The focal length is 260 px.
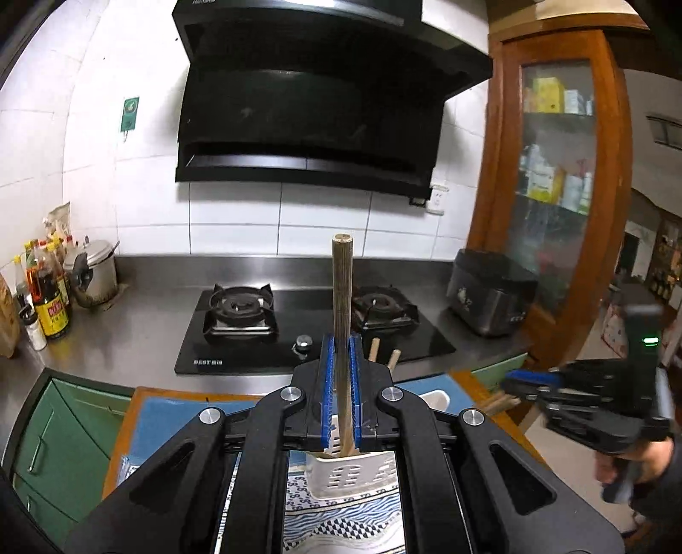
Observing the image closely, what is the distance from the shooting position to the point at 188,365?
0.502m

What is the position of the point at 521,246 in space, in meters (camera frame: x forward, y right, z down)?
(0.909, 0.742, -0.123)

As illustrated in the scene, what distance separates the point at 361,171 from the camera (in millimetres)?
852

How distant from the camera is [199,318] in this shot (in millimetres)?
682

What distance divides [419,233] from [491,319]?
1.575 ft

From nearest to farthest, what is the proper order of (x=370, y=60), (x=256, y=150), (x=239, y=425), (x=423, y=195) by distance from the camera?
(x=239, y=425)
(x=370, y=60)
(x=256, y=150)
(x=423, y=195)

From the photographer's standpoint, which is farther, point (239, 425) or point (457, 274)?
point (457, 274)

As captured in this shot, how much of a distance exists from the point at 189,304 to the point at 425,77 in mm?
1063

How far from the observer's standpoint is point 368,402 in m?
0.078

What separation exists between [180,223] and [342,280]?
916 mm

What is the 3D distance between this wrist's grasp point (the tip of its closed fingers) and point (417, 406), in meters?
0.063

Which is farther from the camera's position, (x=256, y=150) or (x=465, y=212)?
(x=465, y=212)

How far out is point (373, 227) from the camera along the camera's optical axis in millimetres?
999

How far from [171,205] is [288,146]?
455mm

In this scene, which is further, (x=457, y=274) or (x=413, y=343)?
(x=457, y=274)

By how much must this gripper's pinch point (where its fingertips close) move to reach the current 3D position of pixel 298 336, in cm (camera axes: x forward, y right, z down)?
(56.4, -12.4, 12.9)

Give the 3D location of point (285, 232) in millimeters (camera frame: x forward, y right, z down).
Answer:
(914, -208, -156)

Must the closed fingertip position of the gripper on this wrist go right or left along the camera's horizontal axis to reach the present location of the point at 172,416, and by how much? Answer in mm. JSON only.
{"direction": "left", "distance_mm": 312}

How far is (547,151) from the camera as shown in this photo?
0.724 m

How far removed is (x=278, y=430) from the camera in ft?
0.205

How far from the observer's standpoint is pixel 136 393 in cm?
37.2

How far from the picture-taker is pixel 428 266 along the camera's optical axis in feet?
3.651

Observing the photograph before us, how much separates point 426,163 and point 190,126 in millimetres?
807

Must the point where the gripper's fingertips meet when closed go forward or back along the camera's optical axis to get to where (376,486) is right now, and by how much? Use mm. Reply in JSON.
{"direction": "forward", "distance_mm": 158}

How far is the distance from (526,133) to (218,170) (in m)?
1.203

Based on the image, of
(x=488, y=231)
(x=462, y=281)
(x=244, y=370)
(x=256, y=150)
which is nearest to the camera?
(x=244, y=370)

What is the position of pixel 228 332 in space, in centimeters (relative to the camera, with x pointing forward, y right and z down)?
(64.0, -30.7, 15.1)
